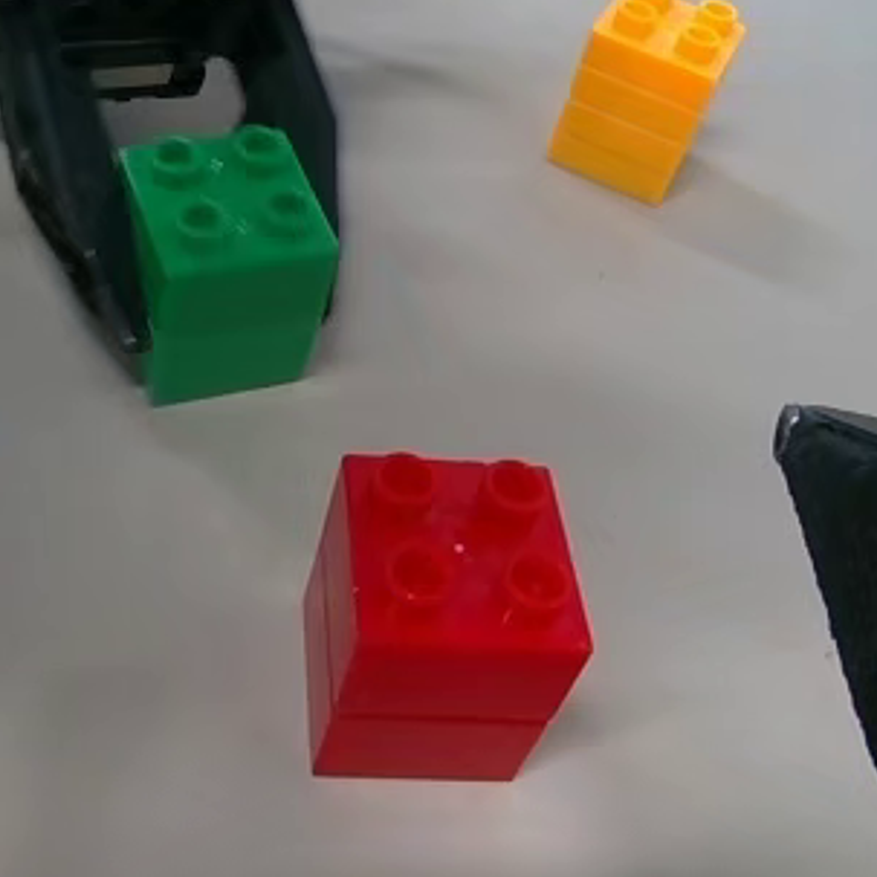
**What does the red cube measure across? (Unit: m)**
About 0.040 m

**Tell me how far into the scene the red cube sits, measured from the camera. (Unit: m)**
About 0.145 m

